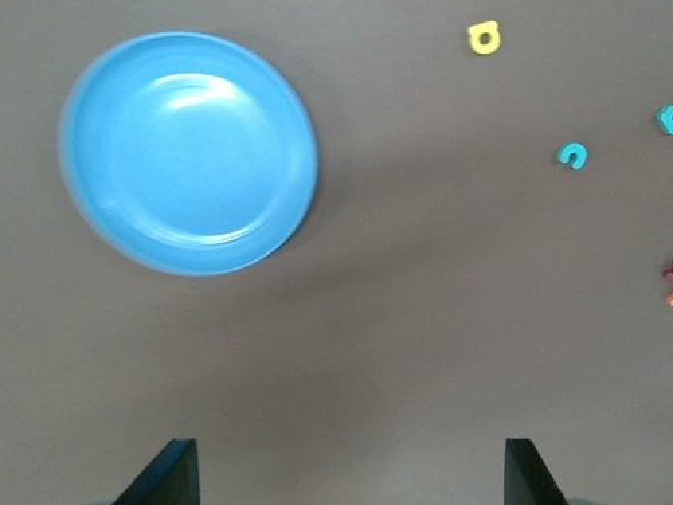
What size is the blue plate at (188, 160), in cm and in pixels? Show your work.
Physical size ≈ 20.2 cm
Edge pixels: (59, 153), (316, 153)
Size in pixels = 316 - 59 = 257 px
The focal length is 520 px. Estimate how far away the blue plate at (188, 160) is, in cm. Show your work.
Distance from the camera = focal length · physical size / size in pixels = 520 · 20.2 / 257 = 40.9 cm
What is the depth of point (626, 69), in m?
0.473
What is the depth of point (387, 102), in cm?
45.3
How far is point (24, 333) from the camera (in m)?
0.470
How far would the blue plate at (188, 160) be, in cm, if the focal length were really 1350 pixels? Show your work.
Distance from the camera = focal length · physical size / size in pixels = 1350 · 20.2 / 257 = 106.1 cm
